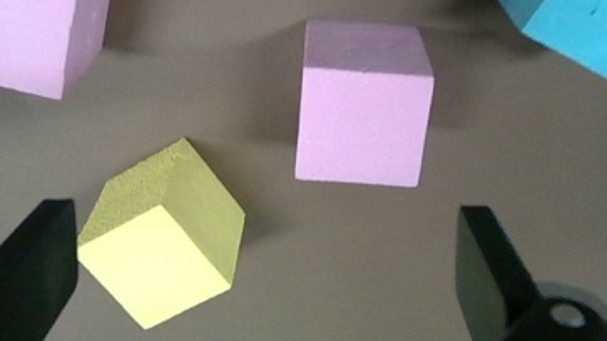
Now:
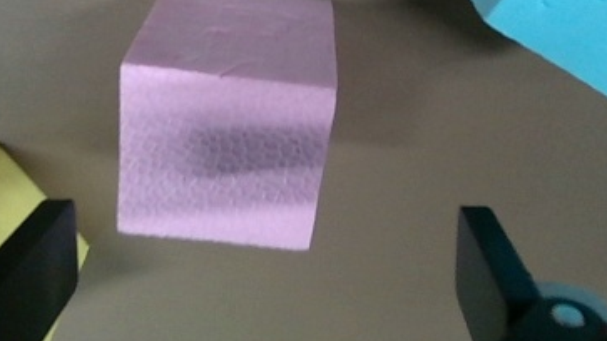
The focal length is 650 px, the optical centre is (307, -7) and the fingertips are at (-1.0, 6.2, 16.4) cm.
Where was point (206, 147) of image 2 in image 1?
[353, 118]
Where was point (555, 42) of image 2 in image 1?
[567, 42]
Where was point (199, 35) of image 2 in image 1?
[342, 50]
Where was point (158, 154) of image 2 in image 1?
[323, 125]
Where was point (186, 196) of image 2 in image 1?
[339, 152]
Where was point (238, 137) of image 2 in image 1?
[373, 111]
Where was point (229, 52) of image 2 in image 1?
[364, 59]
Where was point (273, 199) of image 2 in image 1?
[395, 152]
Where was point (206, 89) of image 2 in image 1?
[354, 81]
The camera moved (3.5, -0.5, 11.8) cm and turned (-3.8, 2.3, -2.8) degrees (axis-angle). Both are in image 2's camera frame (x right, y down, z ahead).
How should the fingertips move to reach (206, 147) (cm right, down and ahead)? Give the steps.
Match in image 1: (353, 118)
Lens distortion: small
Without the rotation = (353, 118) rotated by (3.8, -2.3, 2.8) degrees = (321, 75)
Parallax in x = 321 − 206 = 115 px
Pixels from centre = 321 − 307 = 14 px
Depth = (focal length × move right − pixels from centre × move ahead) / parallax = (650 × 3.5 − 14 × 11.8) / 115 = (2275 − 165.2) / 115 = 2109.8 / 115 = 18.3 cm
Right of the camera = (x − centre x) × depth / focal length = (206 − 307) × 18.3 / 650 = -2.8 cm
Down from the camera = (y − centre y) × depth / focal length = (147 − (-7)) × 18.3 / 650 = 4.3 cm
From the fingertips = (right, down, depth) − fingertips = (-2.8, 4.3, 18.3) − (-1.0, 6.2, 16.4) = (-1.8, -1.9, 1.9) cm
Between the fingers? no
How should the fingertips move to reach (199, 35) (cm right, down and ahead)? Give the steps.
Match in image 1: (342, 50)
Lens distortion: small
Without the rotation = (342, 50) rotated by (3.8, -2.3, 2.8) degrees = (314, 8)
Parallax in x = 314 − 199 = 115 px
Pixels from centre = 314 − 307 = 7 px
Depth = (focal length × move right − pixels from centre × move ahead) / parallax = (650 × 3.5 − 7 × 11.8) / 115 = (2275 − 82.6) / 115 = 2192.4 / 115 = 19.1 cm
Right of the camera = (x − centre x) × depth / focal length = (199 − 307) × 19.1 / 650 = -3.2 cm
Down from the camera = (y − centre y) × depth / focal length = (35 − (-7)) × 19.1 / 650 = 1.2 cm
From the fingertips = (right, down, depth) − fingertips = (-3.2, 1.2, 19.1) − (-1.0, 6.2, 16.4) = (-2.2, -5.0, 2.7) cm
Between the fingers? no
